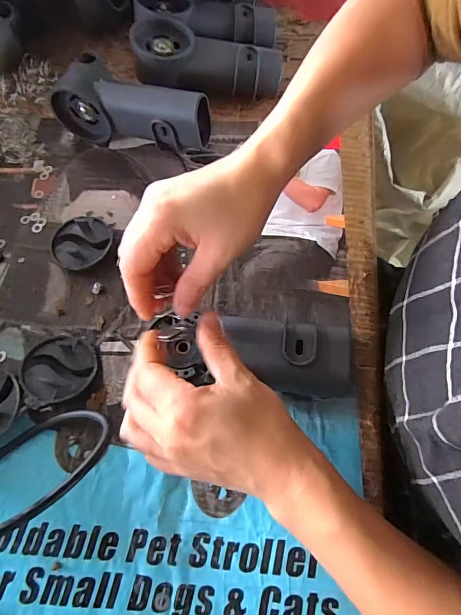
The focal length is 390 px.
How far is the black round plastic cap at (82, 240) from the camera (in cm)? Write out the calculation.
Opposite edges: (51, 243), (112, 243)
Real size ≈ 5.9 cm
Size in the image = 112 - 51 = 61 px
Distance = focal length * real size / size in the image = 390 * 5.9 / 61 = 37.7 cm
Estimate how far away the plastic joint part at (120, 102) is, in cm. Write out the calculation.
Opposite edges: (54, 86), (209, 141)
Real size ≈ 16.9 cm
Size in the image = sqrt((209 - 54)^2 + (141 - 86)^2) = 164 px
Distance = focal length * real size / size in the image = 390 * 16.9 / 164 = 40.2 cm
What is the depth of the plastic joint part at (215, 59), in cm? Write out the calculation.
Opposite edges: (130, 45), (281, 76)
Real size ≈ 17.0 cm
Size in the image = sqrt((281 - 130)^2 + (76 - 45)^2) = 154 px
Distance = focal length * real size / size in the image = 390 * 17.0 / 154 = 43.1 cm
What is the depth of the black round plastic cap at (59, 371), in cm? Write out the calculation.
Opposite edges: (20, 371), (97, 371)
Real size ≈ 6.4 cm
Size in the image = 97 - 20 = 77 px
Distance = focal length * real size / size in the image = 390 * 6.4 / 77 = 32.4 cm
